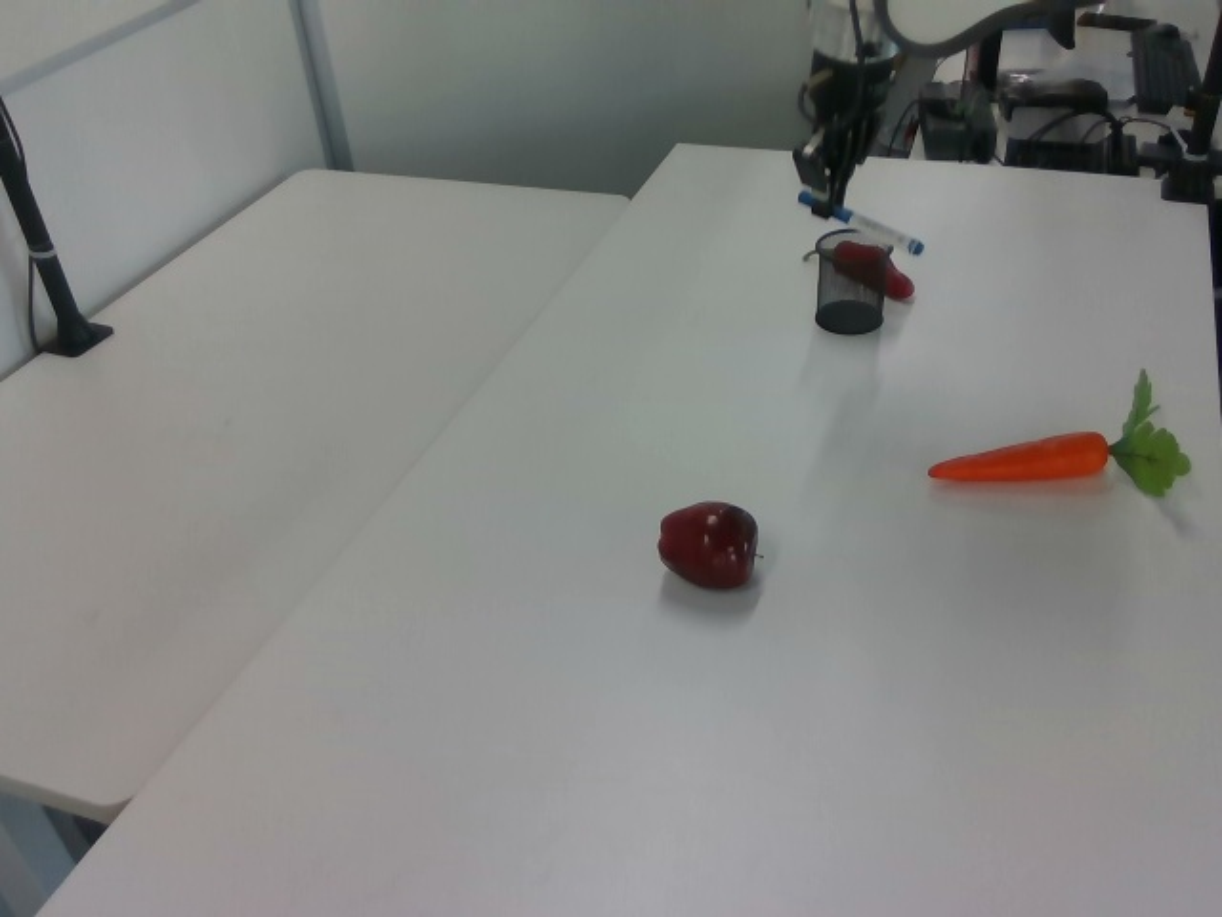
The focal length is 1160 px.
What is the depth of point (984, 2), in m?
0.883
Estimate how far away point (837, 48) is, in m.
1.046
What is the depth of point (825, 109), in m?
1.095
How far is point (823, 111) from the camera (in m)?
1.098
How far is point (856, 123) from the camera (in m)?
1.134
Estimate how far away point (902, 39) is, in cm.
93.2
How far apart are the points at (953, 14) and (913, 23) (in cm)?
3.1
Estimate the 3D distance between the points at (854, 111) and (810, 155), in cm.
5.5
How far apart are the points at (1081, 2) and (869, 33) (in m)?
0.206
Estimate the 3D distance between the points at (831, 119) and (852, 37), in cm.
8.5
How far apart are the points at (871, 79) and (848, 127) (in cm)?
6.5
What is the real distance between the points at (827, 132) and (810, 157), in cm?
2.9
